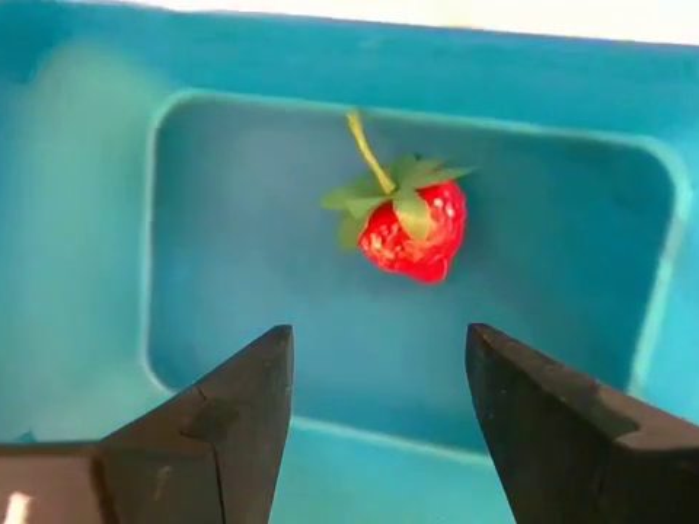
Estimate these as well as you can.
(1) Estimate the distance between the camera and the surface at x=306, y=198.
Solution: 6.1 inches
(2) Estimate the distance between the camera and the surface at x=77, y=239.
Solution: 5.3 inches
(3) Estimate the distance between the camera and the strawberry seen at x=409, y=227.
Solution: 4.6 inches
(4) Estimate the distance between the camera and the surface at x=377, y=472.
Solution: 6.8 inches
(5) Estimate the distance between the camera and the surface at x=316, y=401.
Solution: 6.7 inches
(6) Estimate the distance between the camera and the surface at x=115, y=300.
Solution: 6.1 inches
